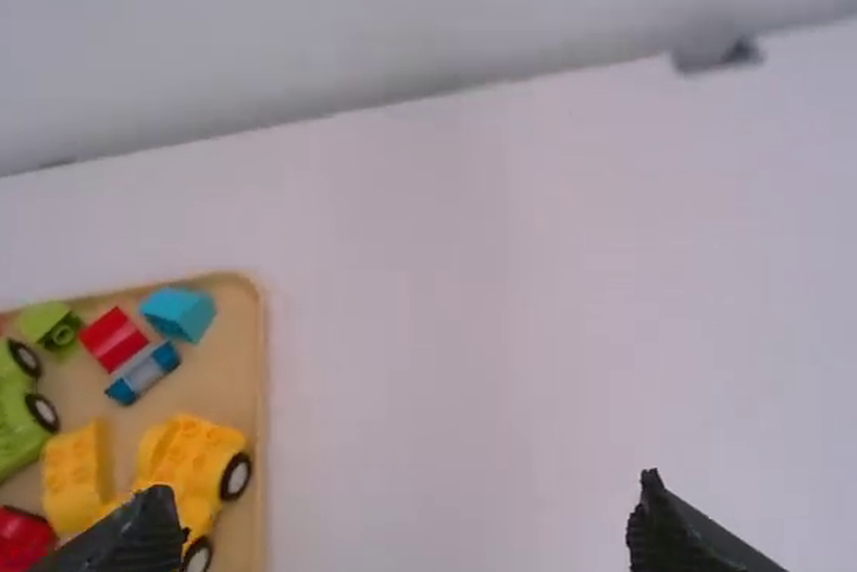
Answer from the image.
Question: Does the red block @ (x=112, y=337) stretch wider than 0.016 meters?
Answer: Yes.

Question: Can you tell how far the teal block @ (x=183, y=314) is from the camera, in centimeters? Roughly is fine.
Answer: Approximately 39 centimeters.

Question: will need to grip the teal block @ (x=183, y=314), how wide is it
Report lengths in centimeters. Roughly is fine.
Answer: Approximately 5 centimeters.

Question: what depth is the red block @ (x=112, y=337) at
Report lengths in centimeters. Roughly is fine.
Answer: Approximately 39 centimeters.

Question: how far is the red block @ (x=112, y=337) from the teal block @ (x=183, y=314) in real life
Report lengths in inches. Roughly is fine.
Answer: Approximately 2 inches.

